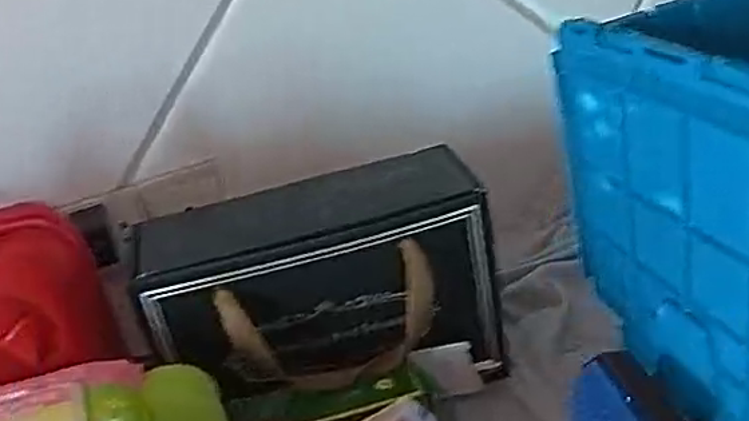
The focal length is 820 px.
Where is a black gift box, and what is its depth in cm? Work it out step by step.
Location: (308, 255)
Opposite edges: (133, 291), (493, 258)
Size in pixels = sqrt((493 - 133)**2 + (291 - 258)**2) = 362 px
True size ~ 27.6 cm
Distance = focal length * true size / size in pixels = 820 * 27.6 / 362 = 62.5 cm
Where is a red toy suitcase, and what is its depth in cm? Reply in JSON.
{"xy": [3, 292], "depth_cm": 54.9}
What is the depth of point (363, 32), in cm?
81.2
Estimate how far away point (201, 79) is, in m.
0.785
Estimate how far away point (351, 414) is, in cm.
56.8
